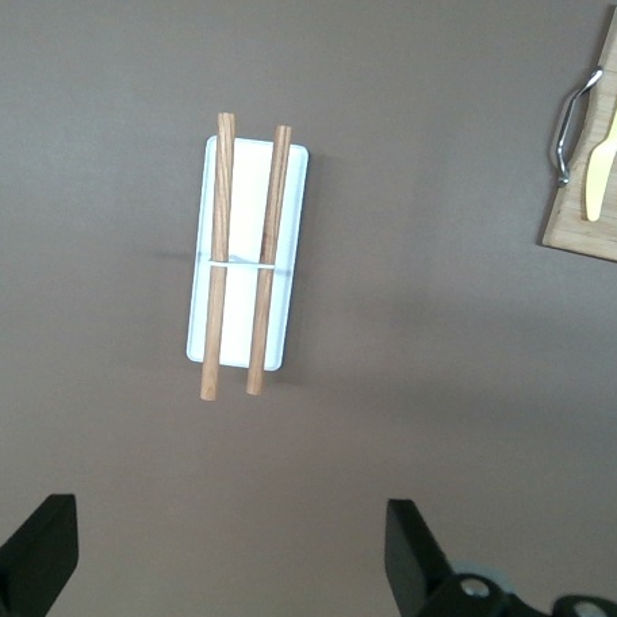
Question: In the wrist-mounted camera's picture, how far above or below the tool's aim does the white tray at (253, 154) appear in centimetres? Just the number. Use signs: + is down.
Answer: -20.6

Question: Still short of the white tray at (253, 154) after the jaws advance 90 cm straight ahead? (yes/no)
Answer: no

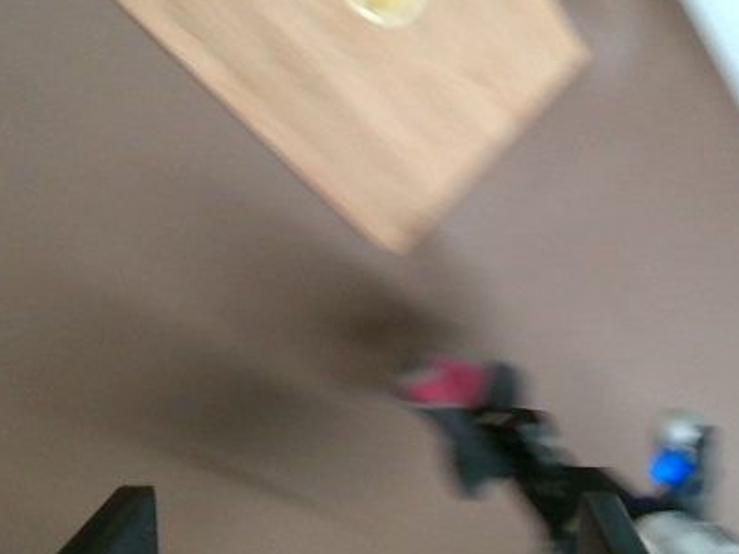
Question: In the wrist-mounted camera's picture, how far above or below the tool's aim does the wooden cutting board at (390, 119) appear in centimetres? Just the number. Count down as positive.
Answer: -13.7

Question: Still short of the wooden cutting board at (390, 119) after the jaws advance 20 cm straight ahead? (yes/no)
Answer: yes

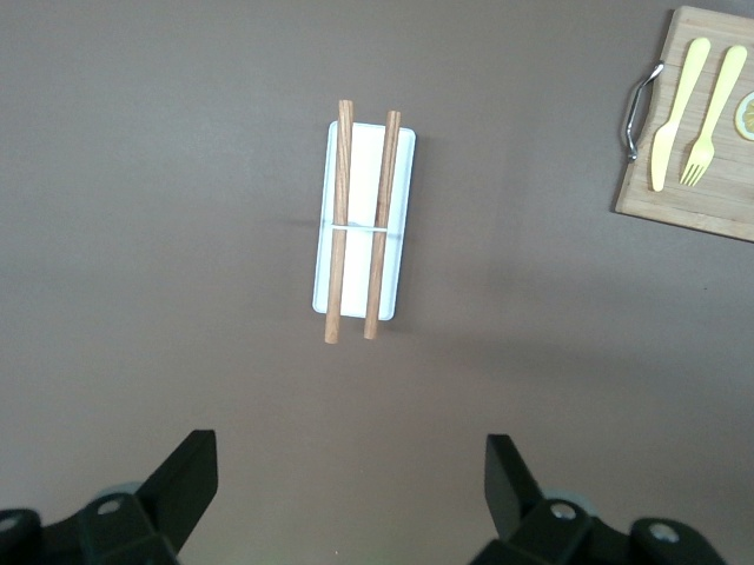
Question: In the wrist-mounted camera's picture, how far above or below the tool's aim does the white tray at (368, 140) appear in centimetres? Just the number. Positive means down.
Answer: -20.2

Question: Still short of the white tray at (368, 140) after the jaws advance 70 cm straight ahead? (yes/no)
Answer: no

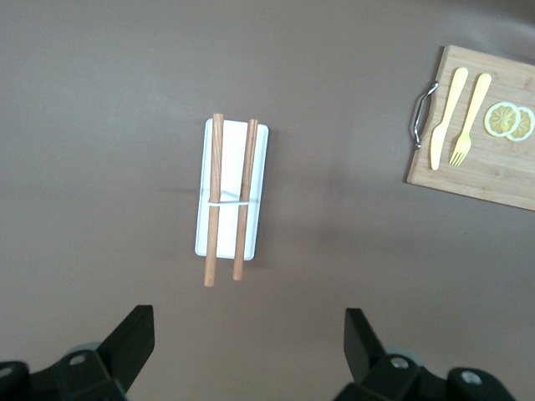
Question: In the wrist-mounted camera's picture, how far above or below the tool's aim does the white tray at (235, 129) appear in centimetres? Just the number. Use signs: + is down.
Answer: -15.1

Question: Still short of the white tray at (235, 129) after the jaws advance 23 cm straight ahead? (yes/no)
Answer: yes

